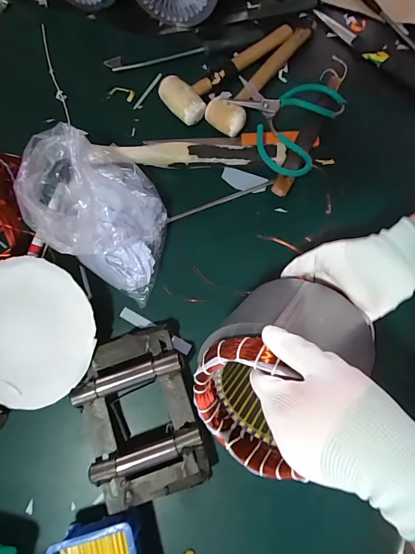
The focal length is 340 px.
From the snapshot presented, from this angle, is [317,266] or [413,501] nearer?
[413,501]

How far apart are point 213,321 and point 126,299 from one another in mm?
128

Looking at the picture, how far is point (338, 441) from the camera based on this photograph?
224mm

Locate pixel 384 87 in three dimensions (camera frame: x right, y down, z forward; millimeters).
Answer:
(292, -312, 567)

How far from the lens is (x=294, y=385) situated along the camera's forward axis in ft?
0.825

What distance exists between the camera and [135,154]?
51.3cm

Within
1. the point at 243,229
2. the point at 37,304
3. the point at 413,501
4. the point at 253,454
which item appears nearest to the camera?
the point at 413,501

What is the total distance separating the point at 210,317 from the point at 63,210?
25.6 centimetres

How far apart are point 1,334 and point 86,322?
0.399 feet

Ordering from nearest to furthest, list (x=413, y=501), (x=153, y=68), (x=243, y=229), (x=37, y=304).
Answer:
1. (x=413, y=501)
2. (x=37, y=304)
3. (x=243, y=229)
4. (x=153, y=68)

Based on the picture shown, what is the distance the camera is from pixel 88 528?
0.414m

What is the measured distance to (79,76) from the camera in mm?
573

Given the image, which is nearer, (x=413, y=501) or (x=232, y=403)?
(x=413, y=501)

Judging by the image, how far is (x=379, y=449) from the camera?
0.693 ft

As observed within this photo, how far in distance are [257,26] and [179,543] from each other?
0.792 m

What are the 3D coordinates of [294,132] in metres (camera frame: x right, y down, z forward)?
(0.132, -0.220, 0.524)

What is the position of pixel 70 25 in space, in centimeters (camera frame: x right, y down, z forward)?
(-23.5, -43.2, 59.2)

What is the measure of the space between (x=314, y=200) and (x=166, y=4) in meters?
0.420

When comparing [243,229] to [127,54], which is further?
[127,54]

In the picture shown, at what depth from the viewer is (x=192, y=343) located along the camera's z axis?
47.9 centimetres

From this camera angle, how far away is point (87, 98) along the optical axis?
56.7cm

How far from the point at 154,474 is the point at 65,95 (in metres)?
0.585

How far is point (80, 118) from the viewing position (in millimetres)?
559
